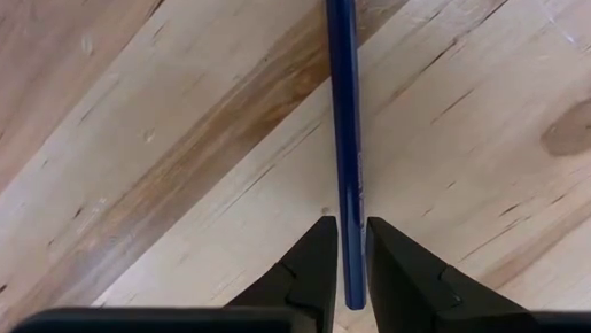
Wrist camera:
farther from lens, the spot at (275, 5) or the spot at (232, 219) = The spot at (232, 219).
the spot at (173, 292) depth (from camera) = 131 mm.
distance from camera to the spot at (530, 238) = 120 mm.
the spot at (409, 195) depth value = 116 mm.
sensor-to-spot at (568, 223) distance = 118 mm.
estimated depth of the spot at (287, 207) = 118 mm.
